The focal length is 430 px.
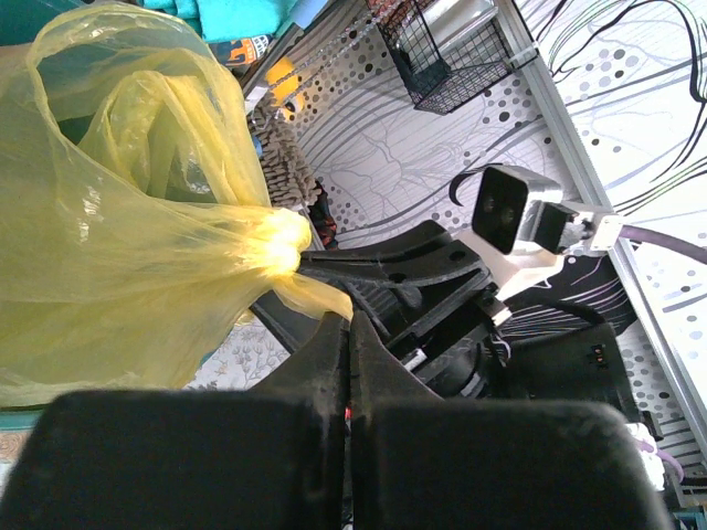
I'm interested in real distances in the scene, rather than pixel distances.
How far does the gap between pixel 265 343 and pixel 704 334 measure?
0.625 meters

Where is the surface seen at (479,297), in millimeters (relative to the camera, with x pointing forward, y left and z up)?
(207, -61, -13)

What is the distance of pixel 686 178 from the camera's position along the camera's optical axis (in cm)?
57.4

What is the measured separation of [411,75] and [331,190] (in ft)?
1.080

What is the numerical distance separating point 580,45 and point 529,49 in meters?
0.070

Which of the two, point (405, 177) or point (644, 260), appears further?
point (405, 177)

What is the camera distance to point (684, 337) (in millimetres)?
613

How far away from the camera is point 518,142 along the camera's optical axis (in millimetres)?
678

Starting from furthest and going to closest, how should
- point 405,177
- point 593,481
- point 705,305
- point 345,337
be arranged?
1. point 405,177
2. point 705,305
3. point 345,337
4. point 593,481

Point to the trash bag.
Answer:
(133, 254)

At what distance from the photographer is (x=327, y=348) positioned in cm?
10.4

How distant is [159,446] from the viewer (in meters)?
0.032

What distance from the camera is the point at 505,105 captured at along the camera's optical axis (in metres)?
0.675

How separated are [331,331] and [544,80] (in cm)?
65.5

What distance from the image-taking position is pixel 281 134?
0.747m

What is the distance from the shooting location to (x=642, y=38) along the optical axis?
0.568 meters

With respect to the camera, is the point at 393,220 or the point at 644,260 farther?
the point at 393,220

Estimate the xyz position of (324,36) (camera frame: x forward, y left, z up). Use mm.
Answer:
(812, 55, 447)
